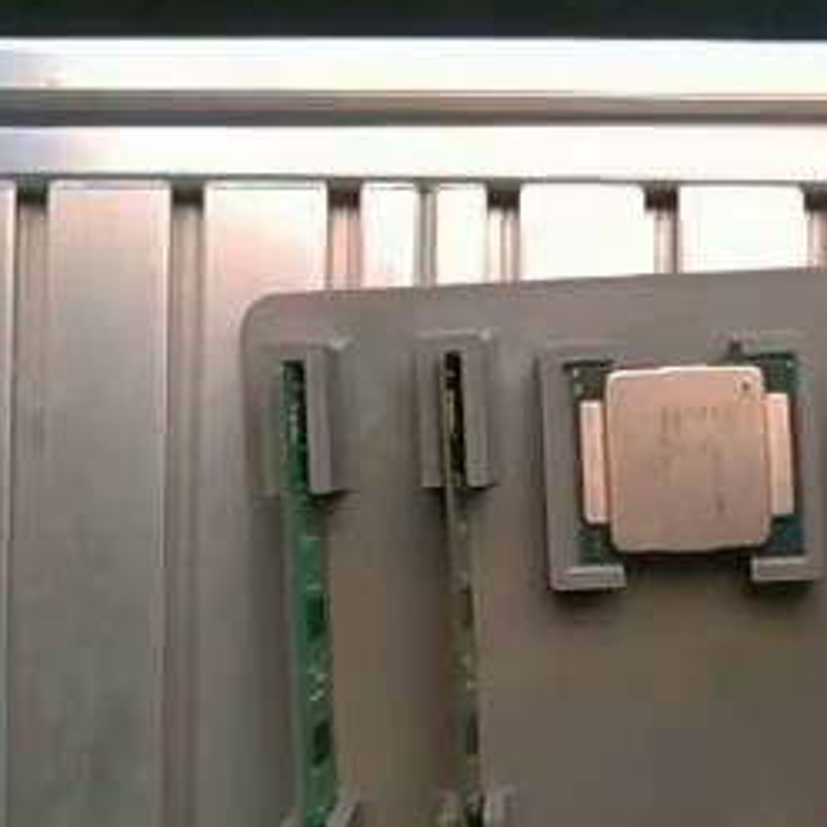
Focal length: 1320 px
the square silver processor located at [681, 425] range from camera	308 mm
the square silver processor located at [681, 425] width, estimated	38 mm
